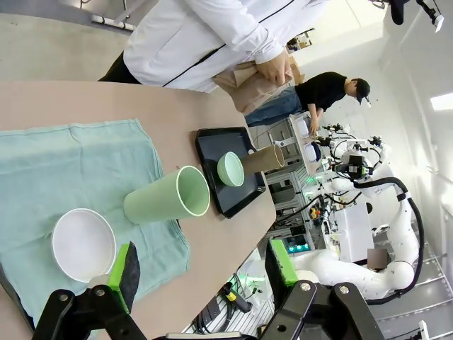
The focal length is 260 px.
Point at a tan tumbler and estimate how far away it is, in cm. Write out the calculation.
Pixel: (270, 159)
Opposite edges: (260, 150), (265, 170)
Size in the image = √((265 - 260)² + (170 - 150)²) = 21 px
Real size ≈ 7.6 cm
Distance = focal length · real size / size in the image = 260 · 7.6 / 21 = 94.1 cm
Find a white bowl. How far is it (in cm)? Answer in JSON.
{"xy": [83, 246], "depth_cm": 37.6}
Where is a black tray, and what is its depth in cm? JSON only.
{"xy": [213, 142], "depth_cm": 86.5}
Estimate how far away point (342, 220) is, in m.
2.533
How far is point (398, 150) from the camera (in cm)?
437.1
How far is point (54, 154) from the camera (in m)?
0.368
